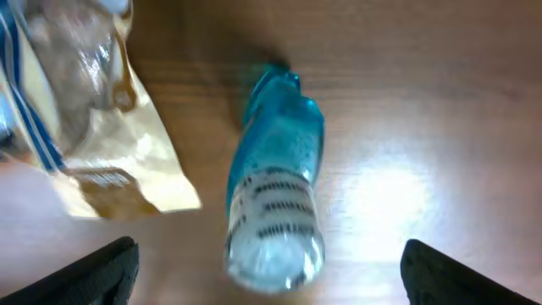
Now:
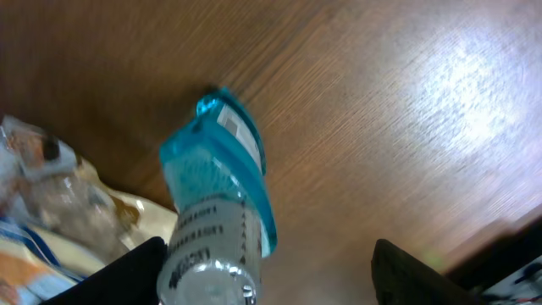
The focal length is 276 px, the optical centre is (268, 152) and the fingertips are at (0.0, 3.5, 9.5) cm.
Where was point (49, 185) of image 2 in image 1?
[75, 6]
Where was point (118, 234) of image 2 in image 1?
[93, 103]
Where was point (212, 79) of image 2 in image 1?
[292, 57]
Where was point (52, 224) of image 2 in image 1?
[35, 38]
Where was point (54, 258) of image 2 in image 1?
[16, 73]
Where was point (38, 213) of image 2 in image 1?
[30, 17]
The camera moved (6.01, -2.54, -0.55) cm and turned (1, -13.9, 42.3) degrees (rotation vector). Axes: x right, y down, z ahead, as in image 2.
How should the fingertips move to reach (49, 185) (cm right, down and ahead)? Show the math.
Match in image 1: (75, 6)
Lens distortion: small
With the camera's turn undone = (75, 6) rotated by (-1, 13.9, -42.3) degrees = (121, 153)
Parallax in x = 121 - 49 = 72 px
Pixels from centre = 121 - 268 = -147 px
Depth = (focal length * move right - pixels from centre * move ahead) / parallax = (276 * 6.01 - (-147) * (-0.55)) / 72 = (1658.76 - 80.85) / 72 = 1577.91 / 72 = 21.9 cm
Right of the camera ~ -17.6 cm
Down from the camera ~ 2.7 cm
From the fingertips = (right, down, depth) - fingertips = (-17.6, 2.7, 21.9) - (0.0, 3.5, 9.5) = (-17.6, -0.8, 12.4) cm
Between the fingers? no
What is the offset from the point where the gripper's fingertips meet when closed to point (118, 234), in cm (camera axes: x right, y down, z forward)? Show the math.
Match in image 1: (93, 103)
Lens distortion: small
With the camera's turn undone = (93, 103) rotated by (-1, 13.9, -42.3) degrees = (183, 207)
Parallax in x = 183 - 118 = 65 px
Pixels from centre = 183 - 268 = -85 px
Depth = (focal length * move right - pixels from centre * move ahead) / parallax = (276 * 6.01 - (-85) * (-0.55)) / 65 = (1658.76 - 46.75) / 65 = 1612.01 / 65 = 24.8 cm
Right of the camera ~ -13.7 cm
Down from the camera ~ 7.5 cm
From the fingertips = (right, down, depth) - fingertips = (-13.7, 7.5, 24.8) - (0.0, 3.5, 9.5) = (-13.7, 4.0, 15.3) cm
Between the fingers? no
